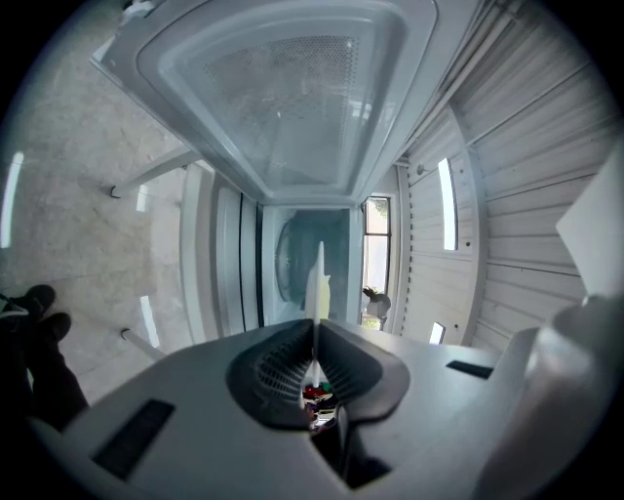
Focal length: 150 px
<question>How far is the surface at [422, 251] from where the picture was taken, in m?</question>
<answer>2.47</answer>
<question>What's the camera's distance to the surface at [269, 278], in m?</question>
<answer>0.33</answer>
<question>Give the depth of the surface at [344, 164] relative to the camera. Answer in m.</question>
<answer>0.18</answer>
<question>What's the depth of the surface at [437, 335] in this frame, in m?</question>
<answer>1.41</answer>
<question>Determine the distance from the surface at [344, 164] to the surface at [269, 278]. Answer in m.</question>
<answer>0.28</answer>
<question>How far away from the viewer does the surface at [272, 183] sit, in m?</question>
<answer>0.25</answer>
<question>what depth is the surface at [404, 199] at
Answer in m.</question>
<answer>2.87</answer>
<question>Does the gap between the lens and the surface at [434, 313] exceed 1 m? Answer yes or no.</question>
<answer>yes</answer>
